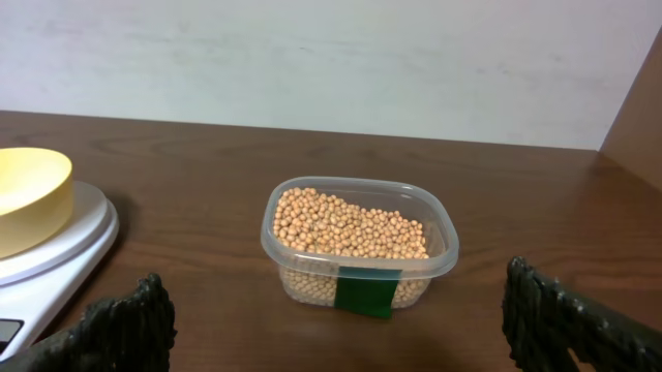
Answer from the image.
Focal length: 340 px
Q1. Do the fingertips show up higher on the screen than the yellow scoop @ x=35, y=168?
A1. no

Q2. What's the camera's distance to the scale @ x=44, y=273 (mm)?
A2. 268 millimeters

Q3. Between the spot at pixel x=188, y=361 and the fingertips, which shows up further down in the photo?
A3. the spot at pixel x=188, y=361

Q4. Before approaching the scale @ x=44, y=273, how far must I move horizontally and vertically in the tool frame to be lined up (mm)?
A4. 229 millimeters to the left; 105 millimeters down

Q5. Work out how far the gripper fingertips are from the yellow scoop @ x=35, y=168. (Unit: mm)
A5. 351 millimeters

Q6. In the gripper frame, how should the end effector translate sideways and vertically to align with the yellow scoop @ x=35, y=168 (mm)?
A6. 274 millimeters to the left; 44 millimeters down

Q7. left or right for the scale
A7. left

